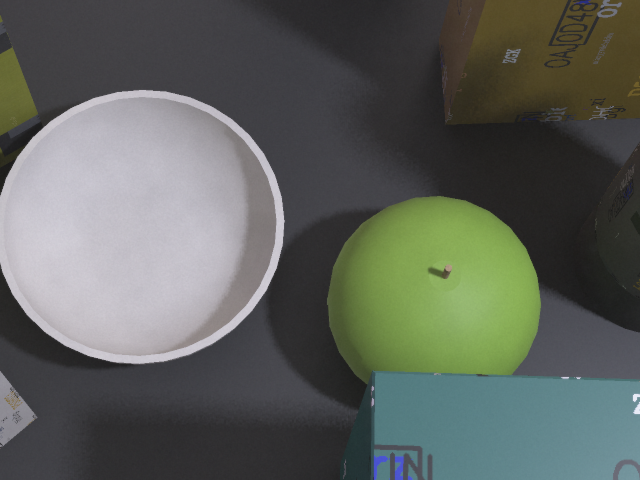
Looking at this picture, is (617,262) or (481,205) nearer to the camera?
(617,262)

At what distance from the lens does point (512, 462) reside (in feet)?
1.323

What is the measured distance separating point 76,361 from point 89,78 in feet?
0.400

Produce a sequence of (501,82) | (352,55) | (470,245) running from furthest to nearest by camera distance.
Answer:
(352,55)
(501,82)
(470,245)

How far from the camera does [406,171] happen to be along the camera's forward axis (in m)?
0.613

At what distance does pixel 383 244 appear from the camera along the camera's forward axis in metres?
0.533

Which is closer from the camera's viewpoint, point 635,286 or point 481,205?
point 635,286

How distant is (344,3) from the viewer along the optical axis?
2.083 feet

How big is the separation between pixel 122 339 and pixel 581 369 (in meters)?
0.184

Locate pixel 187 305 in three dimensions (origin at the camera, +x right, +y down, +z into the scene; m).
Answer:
(-0.053, 0.026, 0.588)

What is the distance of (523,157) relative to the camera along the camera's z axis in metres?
0.617

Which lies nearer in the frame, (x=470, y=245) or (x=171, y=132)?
(x=470, y=245)

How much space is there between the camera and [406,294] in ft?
1.714

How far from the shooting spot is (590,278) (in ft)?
1.918

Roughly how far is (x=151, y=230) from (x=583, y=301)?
0.178m

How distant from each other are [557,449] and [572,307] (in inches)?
7.85

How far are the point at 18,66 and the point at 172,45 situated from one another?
10.2 cm

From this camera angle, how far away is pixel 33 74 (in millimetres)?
620

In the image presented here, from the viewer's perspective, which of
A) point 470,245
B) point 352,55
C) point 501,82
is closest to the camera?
point 470,245

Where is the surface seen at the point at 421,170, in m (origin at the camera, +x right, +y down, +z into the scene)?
(0.042, -0.029, 0.614)

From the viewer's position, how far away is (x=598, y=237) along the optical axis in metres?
0.561

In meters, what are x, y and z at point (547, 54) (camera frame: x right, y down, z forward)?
(0.086, -0.070, 0.555)
